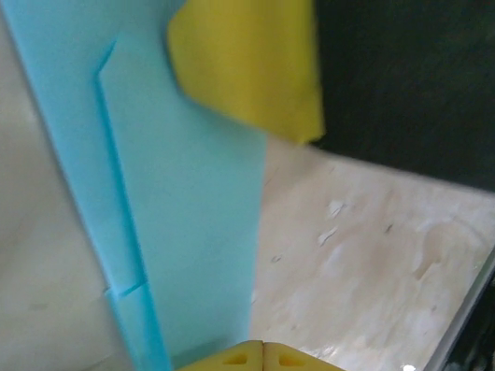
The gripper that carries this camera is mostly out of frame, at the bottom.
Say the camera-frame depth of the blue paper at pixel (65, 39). 6.7 cm.
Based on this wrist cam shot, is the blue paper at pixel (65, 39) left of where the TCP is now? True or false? True.
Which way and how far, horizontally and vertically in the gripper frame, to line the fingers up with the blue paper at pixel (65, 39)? 3.7 cm to the left, 7.4 cm up.
